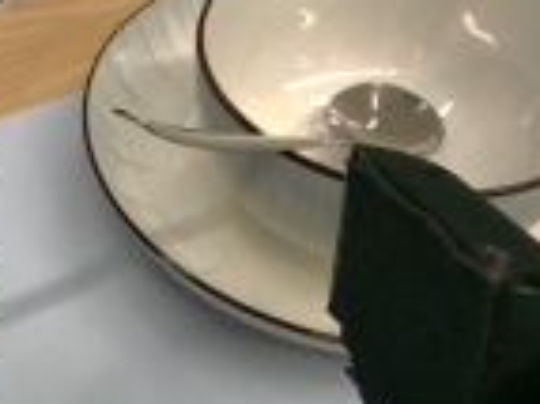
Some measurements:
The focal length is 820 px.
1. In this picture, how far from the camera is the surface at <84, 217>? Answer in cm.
27.7
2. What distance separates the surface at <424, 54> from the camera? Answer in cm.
28.8
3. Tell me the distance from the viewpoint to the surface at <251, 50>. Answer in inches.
10.5
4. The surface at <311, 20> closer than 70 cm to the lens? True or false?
true
